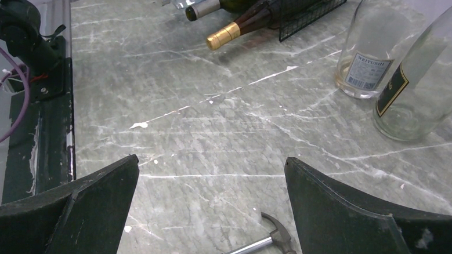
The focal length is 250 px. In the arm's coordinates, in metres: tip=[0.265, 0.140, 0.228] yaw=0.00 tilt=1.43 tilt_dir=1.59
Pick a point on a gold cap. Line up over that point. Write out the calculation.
Gold cap: at (230, 32)
Spot straight below the gripper: (236, 232)
Error right in the image: about 0.003 m
Error up in the image: about 0.341 m
Image right, in the arm's axes = (cos(yaw), sin(yaw)) = (cos(0.00), sin(0.00)) = (1.000, 0.000)
Image up, in the arm's axes = (-sin(yaw), cos(yaw)) = (0.000, 1.000)
Move = error right * image right + error up * image up = 0.003 * (1.000, 0.000) + 0.341 * (0.000, 1.000) = (0.003, 0.341) m
New position = tip + move = (0.265, 0.140) + (0.003, 0.341) = (0.268, 0.481) m
Distance to move = sqrt(0.003^2 + 0.341^2) = 0.341 m
Lined up before moving (within 0.02 m)? 0.341 >= 0.02, so no
